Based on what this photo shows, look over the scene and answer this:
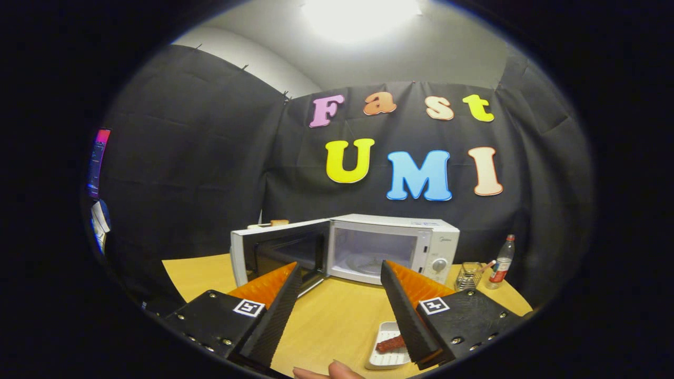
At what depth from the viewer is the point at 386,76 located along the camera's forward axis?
170.4 cm

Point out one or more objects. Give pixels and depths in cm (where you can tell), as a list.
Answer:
- glass jar [467,275]
- bottle [502,261]
- microwave [392,245]
- dial [439,265]: 36.6 cm
- lit screen [98,160]
- white tray [388,361]

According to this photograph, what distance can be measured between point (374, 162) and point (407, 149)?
20.6 cm

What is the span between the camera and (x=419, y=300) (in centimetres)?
7.5

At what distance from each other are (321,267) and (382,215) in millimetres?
480

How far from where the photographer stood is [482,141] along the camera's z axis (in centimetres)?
66.5

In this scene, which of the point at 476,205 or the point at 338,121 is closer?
the point at 476,205

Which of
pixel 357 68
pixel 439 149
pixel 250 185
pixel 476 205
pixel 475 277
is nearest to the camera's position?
pixel 475 277

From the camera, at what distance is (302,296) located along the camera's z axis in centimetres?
40.9

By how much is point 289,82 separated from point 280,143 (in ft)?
3.92

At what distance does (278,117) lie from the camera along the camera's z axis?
1.19m

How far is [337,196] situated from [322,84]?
7.301 feet

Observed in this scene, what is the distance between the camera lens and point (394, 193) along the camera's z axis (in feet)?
2.84

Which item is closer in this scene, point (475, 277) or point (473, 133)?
point (475, 277)

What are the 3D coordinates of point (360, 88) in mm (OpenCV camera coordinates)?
(136, -927, 1050)

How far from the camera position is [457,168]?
2.371 ft

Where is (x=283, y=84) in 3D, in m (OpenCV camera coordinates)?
(-0.662, -1.445, 1.463)

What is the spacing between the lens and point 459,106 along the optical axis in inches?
29.25
